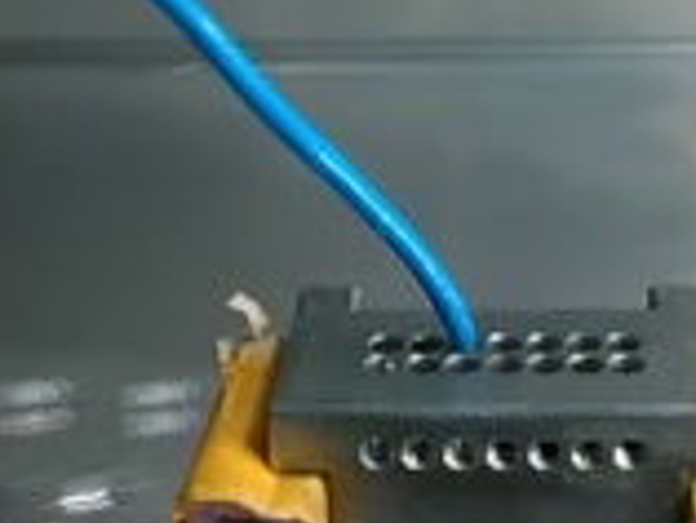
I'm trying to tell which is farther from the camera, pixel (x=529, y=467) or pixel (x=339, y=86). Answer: Pixel (x=339, y=86), by depth.
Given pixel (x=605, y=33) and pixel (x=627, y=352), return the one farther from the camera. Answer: My answer is pixel (x=605, y=33).
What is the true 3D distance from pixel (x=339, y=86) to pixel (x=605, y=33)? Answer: Best guess: 39 millimetres.
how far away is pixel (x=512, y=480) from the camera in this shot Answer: Roughly 116 millimetres.
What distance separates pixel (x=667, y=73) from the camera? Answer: Approximately 184 millimetres.
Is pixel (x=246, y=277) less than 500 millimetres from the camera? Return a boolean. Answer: True
